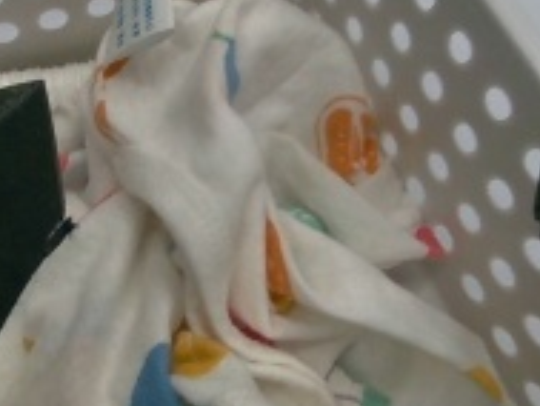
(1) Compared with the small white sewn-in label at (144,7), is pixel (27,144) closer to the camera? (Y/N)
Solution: Y
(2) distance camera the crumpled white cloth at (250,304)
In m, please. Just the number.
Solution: 0.14
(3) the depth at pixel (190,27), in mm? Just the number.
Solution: 153
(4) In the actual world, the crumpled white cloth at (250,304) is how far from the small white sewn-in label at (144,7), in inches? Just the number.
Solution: 3
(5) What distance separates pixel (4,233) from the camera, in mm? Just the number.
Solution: 87
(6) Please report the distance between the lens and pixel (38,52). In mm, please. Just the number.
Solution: 183
